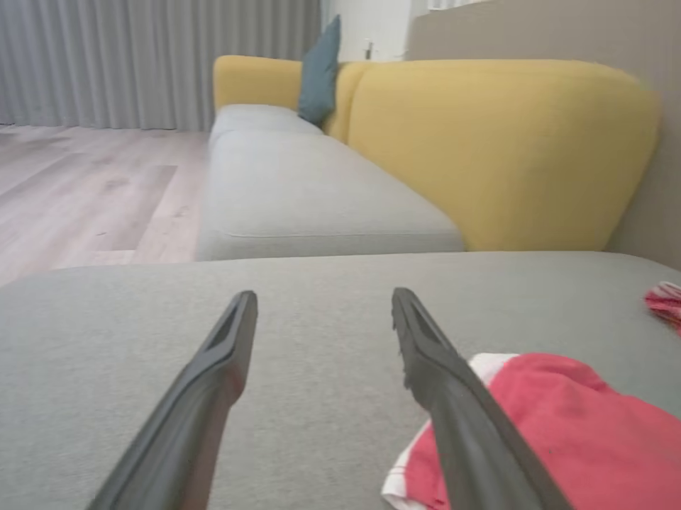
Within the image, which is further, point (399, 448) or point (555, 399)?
point (399, 448)

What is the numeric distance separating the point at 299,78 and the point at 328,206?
2.23 m

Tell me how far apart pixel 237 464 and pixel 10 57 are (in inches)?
163.93

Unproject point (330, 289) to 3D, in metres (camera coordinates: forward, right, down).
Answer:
(0.405, -0.012, 0.040)

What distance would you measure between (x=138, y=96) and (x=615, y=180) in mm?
3696

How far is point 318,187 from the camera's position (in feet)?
2.64

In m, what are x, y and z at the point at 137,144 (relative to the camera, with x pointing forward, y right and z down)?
(2.666, -1.600, -0.875)

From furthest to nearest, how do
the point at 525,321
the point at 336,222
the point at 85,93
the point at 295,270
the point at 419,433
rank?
the point at 85,93, the point at 336,222, the point at 295,270, the point at 525,321, the point at 419,433

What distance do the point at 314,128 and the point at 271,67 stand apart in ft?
3.52

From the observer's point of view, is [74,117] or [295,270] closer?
[295,270]

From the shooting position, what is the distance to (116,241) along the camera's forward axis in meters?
1.23

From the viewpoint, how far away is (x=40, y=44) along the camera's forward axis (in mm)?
2762

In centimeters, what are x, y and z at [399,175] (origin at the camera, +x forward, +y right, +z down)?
(114.1, 18.7, -25.7)

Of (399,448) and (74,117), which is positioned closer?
(399,448)

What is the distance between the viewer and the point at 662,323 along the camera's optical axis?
418 mm

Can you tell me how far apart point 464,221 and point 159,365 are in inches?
28.72

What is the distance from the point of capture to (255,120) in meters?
1.80

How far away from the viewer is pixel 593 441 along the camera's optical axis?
17.6 cm

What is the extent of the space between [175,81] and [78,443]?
372.6cm

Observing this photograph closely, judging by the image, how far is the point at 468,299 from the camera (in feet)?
1.36

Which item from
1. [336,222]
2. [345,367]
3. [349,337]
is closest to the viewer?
[345,367]

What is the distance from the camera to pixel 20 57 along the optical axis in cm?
276.0

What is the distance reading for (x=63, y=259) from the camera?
107.4 cm
